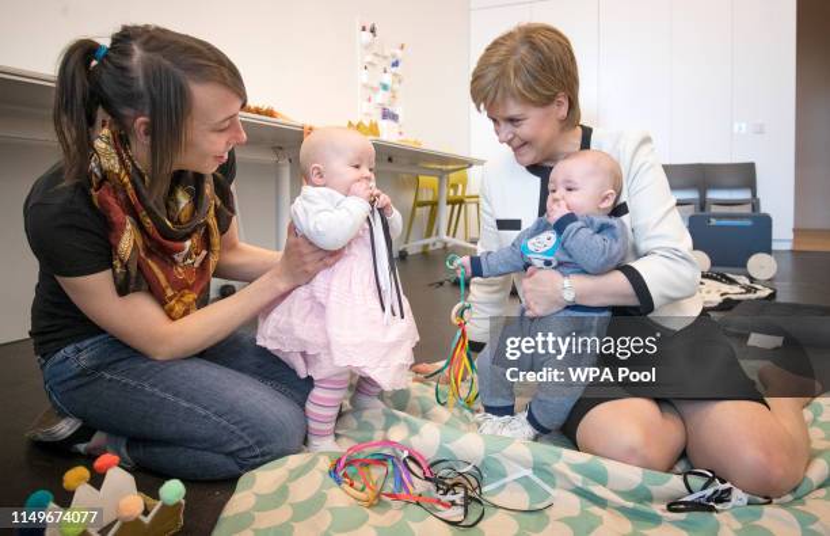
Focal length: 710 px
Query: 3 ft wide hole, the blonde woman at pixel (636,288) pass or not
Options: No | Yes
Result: Yes
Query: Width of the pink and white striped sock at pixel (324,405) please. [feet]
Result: 0.2 ft
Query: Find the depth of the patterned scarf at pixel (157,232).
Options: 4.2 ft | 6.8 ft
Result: 4.2 ft
